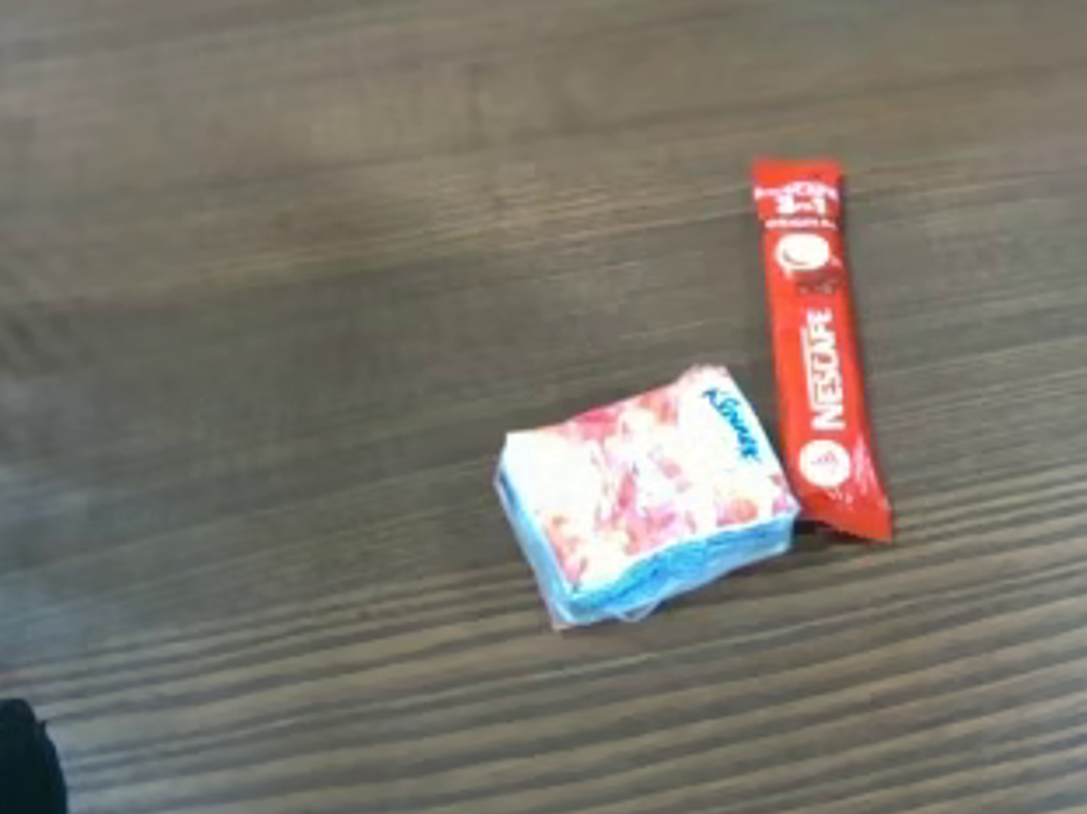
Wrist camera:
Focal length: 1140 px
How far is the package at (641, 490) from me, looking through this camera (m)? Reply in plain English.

It's roughly 0.304 m from the lens.

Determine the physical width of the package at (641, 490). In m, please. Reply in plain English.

Looks like 0.071 m.

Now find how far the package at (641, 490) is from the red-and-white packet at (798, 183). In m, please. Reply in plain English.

My estimate is 0.152 m.

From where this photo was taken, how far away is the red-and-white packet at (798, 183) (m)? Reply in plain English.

I'd estimate 0.407 m.

